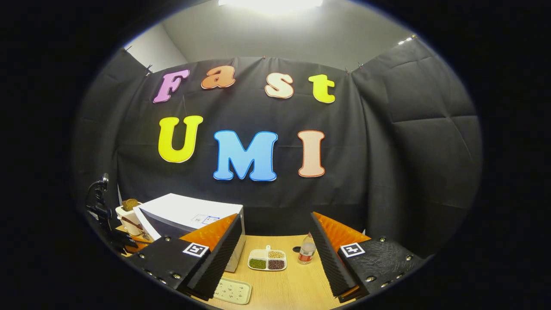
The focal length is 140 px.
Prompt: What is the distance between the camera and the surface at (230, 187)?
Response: 641 mm

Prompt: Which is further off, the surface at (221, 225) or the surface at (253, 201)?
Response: The surface at (253, 201)

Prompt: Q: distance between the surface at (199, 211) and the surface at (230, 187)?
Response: 255 mm

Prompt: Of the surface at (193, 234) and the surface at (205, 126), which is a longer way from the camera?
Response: The surface at (205, 126)

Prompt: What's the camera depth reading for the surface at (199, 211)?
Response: 394 mm

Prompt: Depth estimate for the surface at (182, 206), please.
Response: 395 mm

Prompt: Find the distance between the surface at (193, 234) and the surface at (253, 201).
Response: 597 mm

